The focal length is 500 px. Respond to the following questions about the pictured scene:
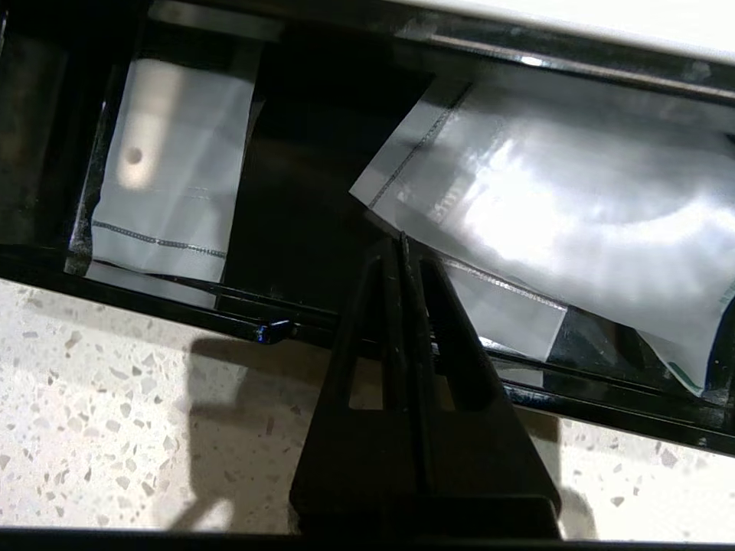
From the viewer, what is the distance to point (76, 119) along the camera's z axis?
15.0 centimetres

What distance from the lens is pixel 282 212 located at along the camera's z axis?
0.152 metres

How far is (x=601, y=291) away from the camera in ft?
0.420

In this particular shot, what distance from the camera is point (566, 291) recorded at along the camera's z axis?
0.427ft

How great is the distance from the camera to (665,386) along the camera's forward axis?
0.139 metres

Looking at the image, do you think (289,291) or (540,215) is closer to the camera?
(540,215)

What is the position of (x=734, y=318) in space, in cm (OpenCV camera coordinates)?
(10.1, 1.2, 13.8)

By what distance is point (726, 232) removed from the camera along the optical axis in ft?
0.396

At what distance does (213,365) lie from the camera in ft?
0.520

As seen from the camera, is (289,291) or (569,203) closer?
(569,203)

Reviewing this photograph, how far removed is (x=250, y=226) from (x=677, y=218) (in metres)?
0.115

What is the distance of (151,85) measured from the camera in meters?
0.142

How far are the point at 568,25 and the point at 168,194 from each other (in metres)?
0.113

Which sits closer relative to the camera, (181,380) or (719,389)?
(719,389)

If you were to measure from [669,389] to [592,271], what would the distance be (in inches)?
1.73

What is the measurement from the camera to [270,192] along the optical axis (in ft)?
0.497

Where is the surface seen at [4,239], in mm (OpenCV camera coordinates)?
(-100, -10, 135)

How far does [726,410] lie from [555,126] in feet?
0.299

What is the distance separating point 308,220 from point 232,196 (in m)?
0.024

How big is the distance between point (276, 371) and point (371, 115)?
3.29 inches

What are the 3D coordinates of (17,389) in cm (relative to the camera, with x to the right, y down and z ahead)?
(-11.6, 3.8, 16.1)
